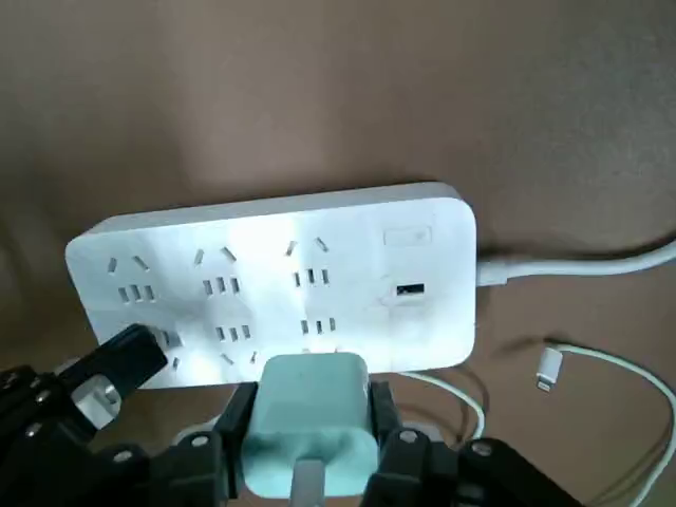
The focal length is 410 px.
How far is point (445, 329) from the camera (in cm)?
19.2
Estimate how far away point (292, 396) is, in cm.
13.5
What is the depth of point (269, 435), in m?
0.122
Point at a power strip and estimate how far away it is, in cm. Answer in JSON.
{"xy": [285, 280], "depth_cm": 18.3}
